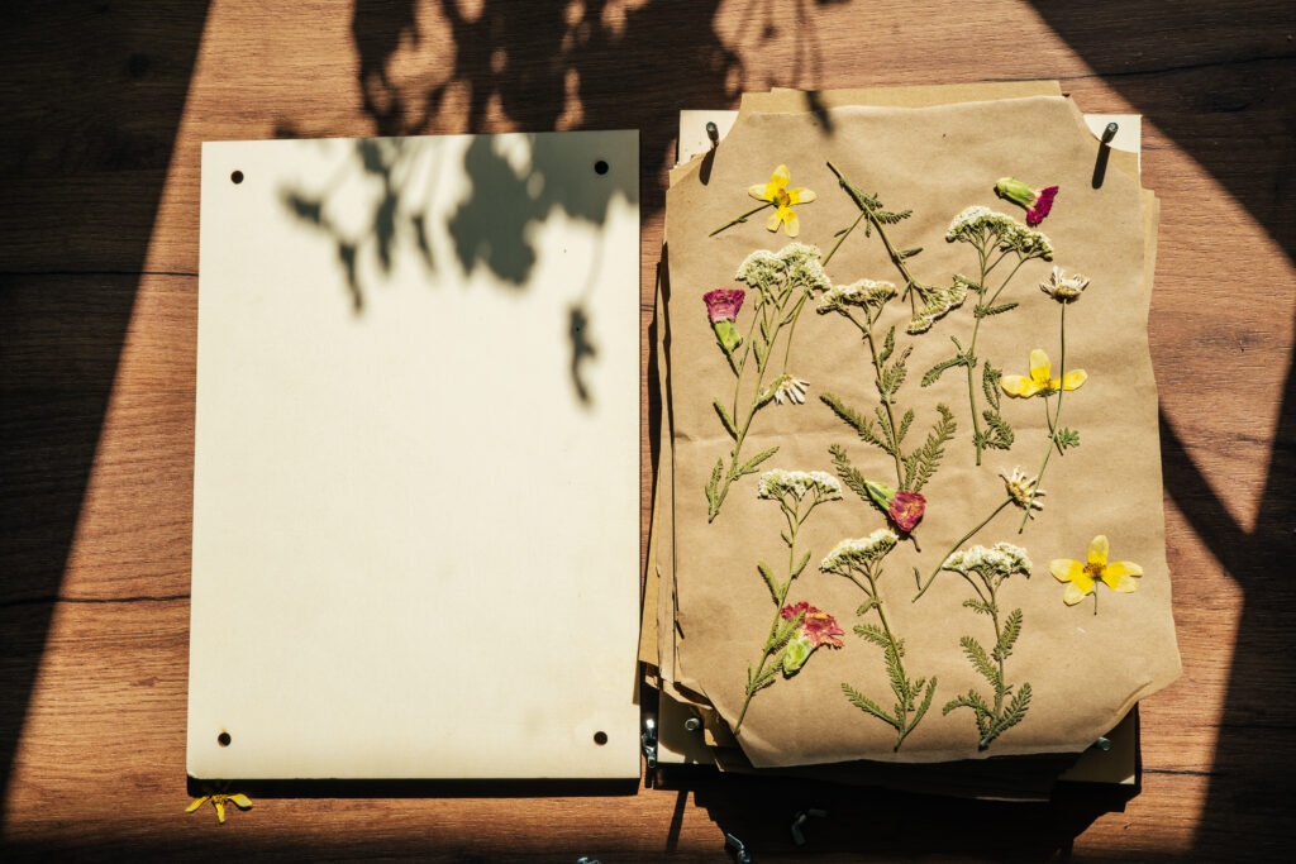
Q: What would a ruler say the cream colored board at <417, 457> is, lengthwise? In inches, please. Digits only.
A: 12.3
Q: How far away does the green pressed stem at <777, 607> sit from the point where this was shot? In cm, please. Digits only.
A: 43.2
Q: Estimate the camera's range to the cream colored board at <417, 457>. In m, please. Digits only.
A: 0.471
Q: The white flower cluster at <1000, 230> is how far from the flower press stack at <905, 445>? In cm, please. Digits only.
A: 10.7
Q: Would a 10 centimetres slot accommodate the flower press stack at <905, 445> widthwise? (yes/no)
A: no
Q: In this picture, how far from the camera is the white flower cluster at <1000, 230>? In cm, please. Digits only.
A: 43.5
